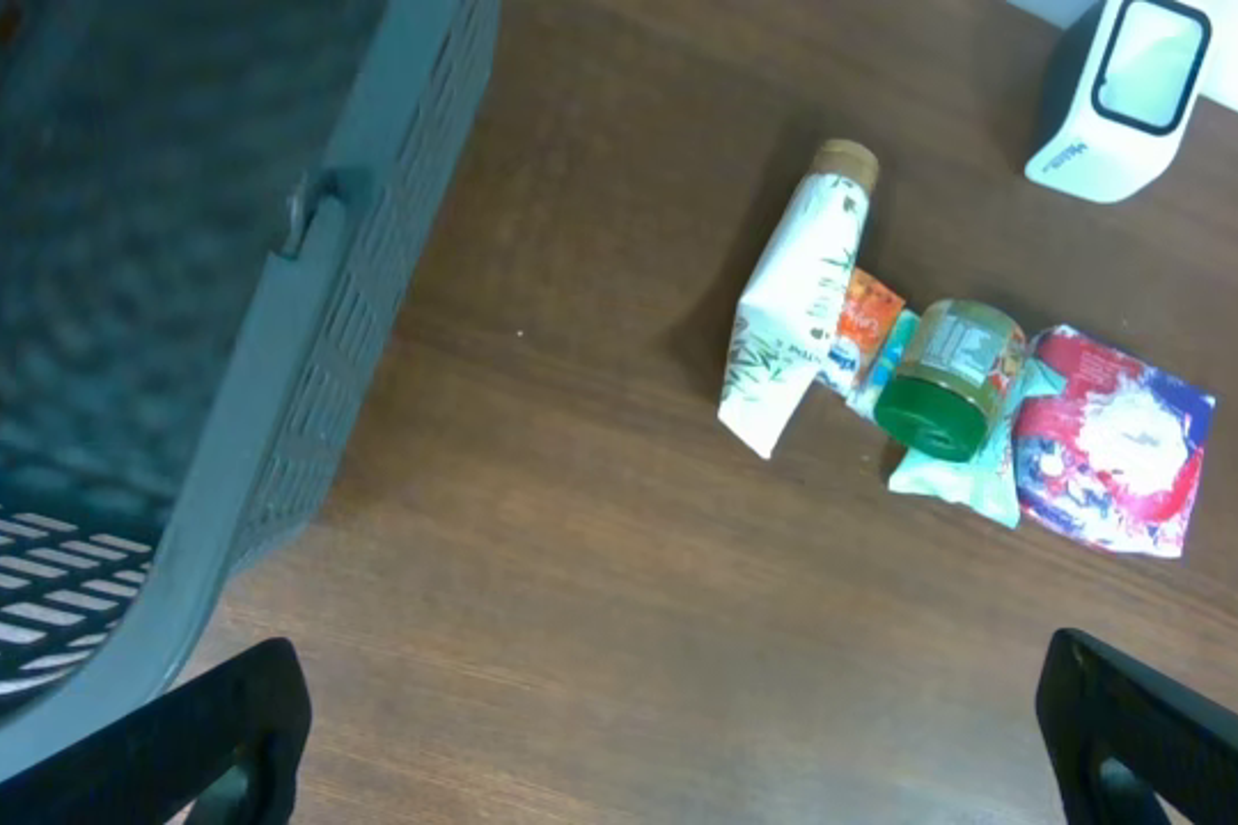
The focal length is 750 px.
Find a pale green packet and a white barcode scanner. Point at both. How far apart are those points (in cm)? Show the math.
Pale green packet: pixel (975, 482), depth ≈ 48.1 cm
White barcode scanner: pixel (1126, 65), depth ≈ 50.8 cm
Difference in the image plane ≈ 30.8 cm
Depth difference = 50.8 - 48.1 = 2.7 cm
Straight-line distance = sqrt(difference in the image plane^2 + depth difference^2) = sqrt(30.8^2 + 2.7^2) = 30.9 cm
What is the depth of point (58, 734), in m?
0.168
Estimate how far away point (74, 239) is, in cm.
40.0
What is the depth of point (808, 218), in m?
0.480
